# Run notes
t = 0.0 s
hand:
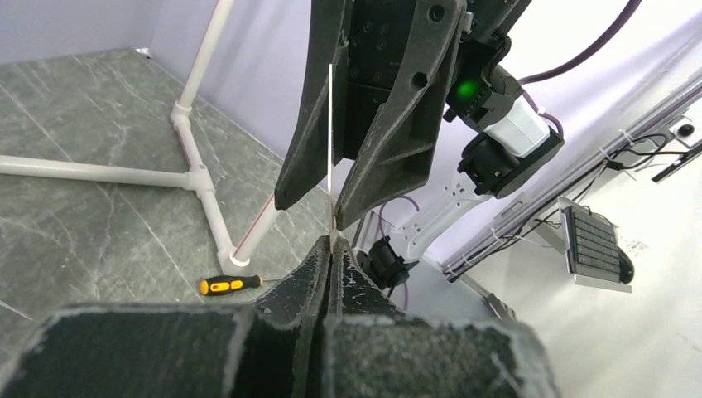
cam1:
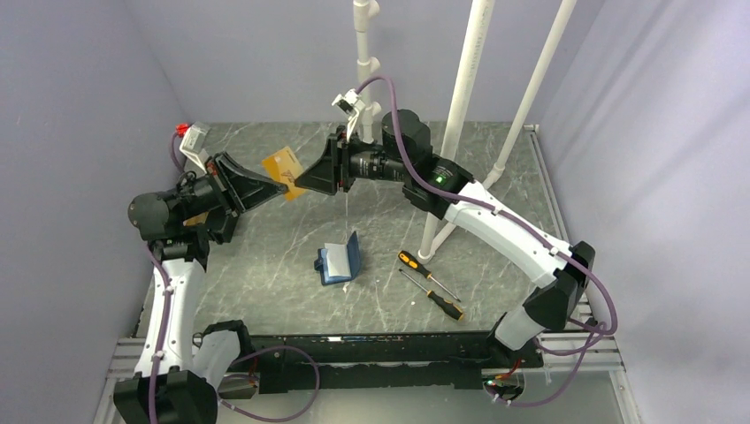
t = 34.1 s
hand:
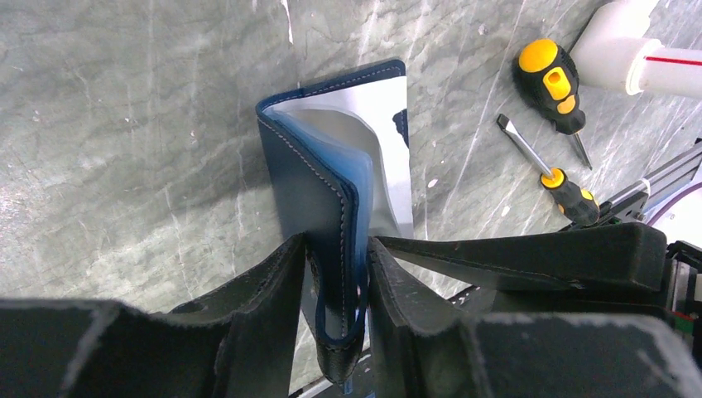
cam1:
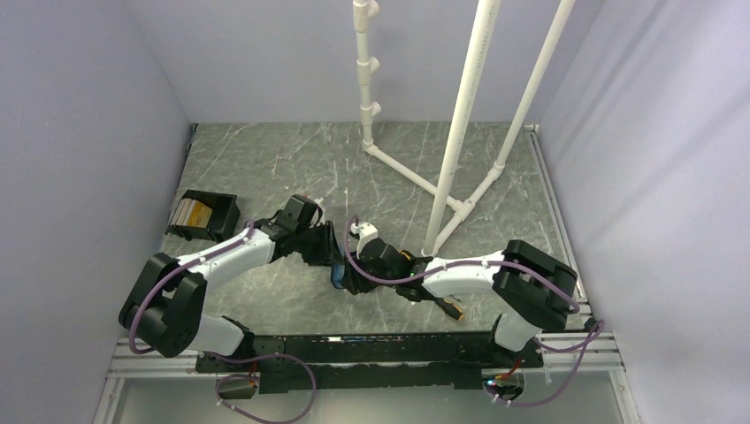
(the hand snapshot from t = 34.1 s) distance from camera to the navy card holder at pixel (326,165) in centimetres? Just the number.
11.6
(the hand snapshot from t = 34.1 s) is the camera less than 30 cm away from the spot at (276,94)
yes
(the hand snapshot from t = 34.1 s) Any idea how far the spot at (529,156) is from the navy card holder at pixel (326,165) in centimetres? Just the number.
22.6
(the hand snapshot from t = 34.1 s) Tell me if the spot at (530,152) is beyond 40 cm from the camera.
no
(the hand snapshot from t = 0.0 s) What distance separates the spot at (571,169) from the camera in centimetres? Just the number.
79.6
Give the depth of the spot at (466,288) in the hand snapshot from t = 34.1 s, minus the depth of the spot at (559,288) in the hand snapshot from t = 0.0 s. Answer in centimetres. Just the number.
-66.6
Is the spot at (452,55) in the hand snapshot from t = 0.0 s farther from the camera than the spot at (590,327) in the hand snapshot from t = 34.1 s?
yes
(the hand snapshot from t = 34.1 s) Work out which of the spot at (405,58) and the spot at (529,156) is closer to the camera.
spot at (405,58)
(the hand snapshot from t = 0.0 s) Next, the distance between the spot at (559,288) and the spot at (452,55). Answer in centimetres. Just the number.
102.7
